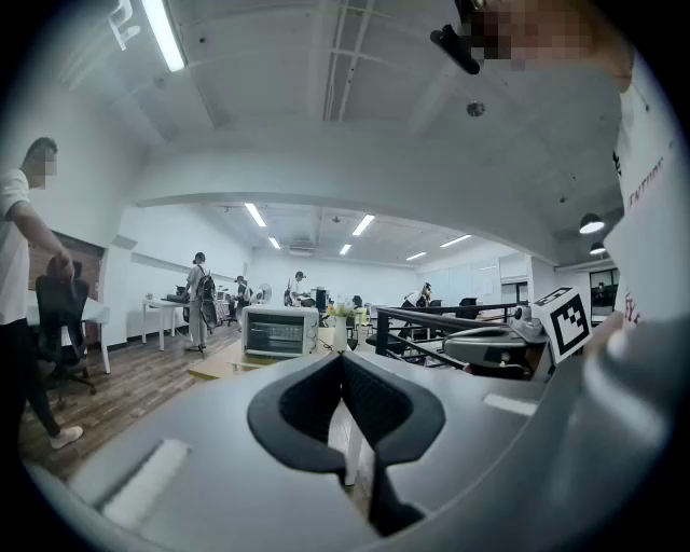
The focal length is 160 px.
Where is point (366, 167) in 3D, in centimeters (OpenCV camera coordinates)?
(28.7, -132.1, 179.7)

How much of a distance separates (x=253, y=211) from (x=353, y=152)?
2645mm

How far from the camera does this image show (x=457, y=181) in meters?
2.017

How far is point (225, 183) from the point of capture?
1469 mm

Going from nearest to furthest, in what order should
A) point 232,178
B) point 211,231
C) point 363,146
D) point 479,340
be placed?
point 479,340
point 232,178
point 363,146
point 211,231

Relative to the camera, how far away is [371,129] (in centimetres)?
184.6

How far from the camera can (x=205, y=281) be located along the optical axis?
7.370 feet

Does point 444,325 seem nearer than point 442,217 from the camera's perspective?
Yes

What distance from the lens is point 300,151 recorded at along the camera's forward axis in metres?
1.674

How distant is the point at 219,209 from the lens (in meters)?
3.646

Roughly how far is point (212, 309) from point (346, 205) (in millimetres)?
2858

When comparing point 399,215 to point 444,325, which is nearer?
point 444,325

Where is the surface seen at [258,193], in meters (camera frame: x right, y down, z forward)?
(-0.924, -0.880, 1.553)

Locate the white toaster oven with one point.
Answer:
[277, 330]

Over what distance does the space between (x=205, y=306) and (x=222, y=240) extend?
112.56 inches

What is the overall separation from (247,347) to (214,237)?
453.2 cm

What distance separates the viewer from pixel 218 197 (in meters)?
1.540

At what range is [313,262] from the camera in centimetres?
549.5
